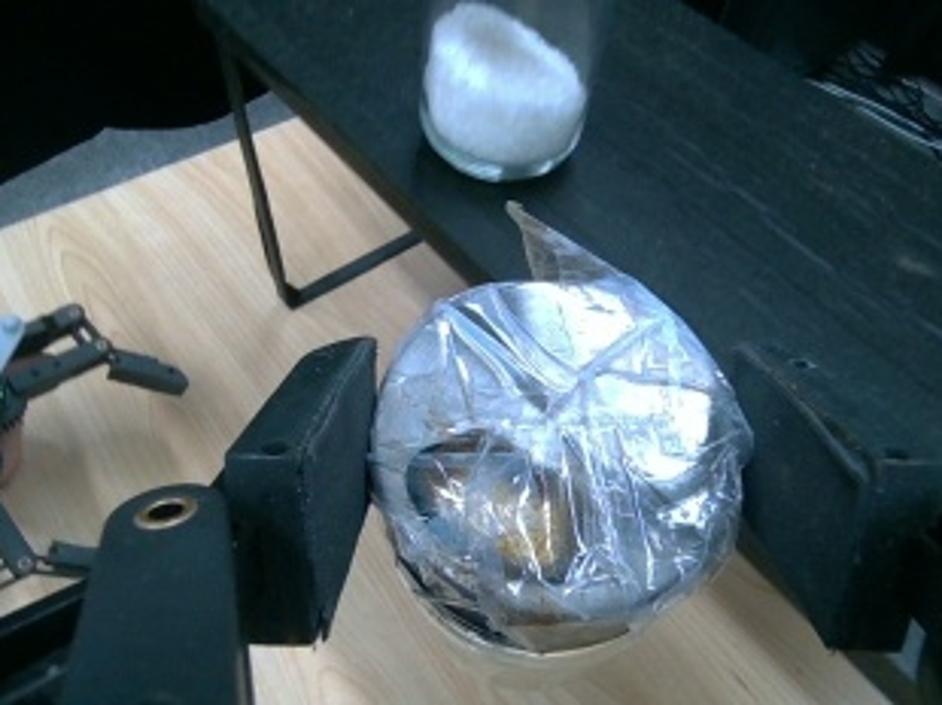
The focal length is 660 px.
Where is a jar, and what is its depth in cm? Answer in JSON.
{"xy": [515, 25], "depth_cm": 18.8}
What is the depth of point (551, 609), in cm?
7.3
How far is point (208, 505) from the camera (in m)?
0.066
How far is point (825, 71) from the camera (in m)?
1.849
